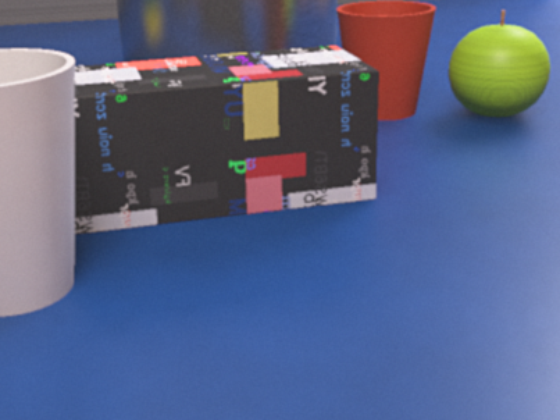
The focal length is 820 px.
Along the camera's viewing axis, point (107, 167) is 41 cm out.
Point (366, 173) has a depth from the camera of 45 cm.
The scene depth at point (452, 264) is 38 cm.
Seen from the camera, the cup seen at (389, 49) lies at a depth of 57 cm.
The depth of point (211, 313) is 34 cm.
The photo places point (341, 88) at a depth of 43 cm.
